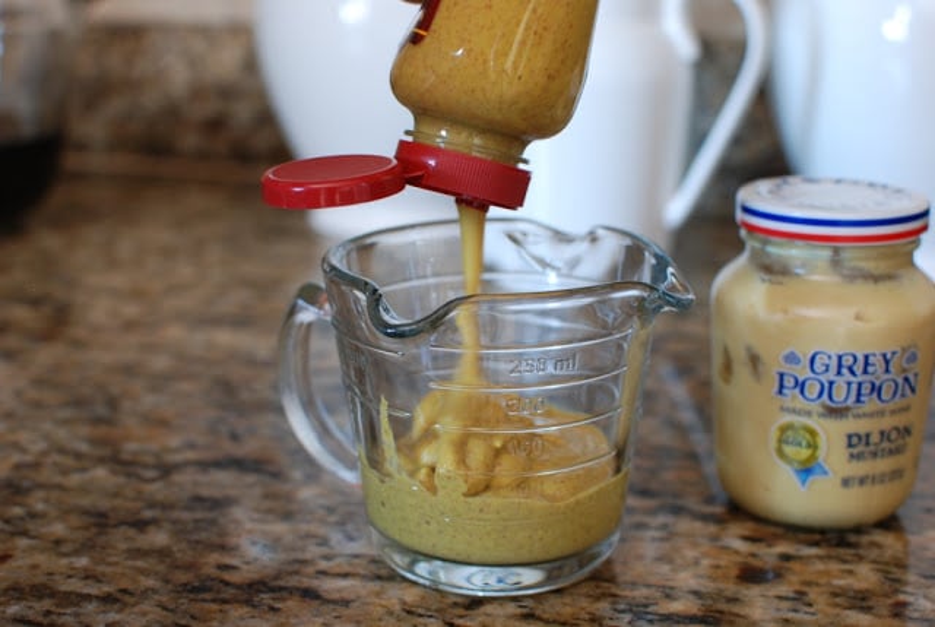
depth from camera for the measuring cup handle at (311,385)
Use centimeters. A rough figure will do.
I'd say 59 cm.
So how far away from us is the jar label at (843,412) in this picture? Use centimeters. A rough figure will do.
Roughly 55 cm from the viewpoint.
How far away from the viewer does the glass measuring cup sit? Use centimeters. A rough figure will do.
That's 53 cm.
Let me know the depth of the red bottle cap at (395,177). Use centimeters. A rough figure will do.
That's 51 cm.
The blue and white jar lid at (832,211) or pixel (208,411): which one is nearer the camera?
The blue and white jar lid at (832,211) is in front.
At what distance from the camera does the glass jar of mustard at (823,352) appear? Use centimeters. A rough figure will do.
Roughly 55 cm.
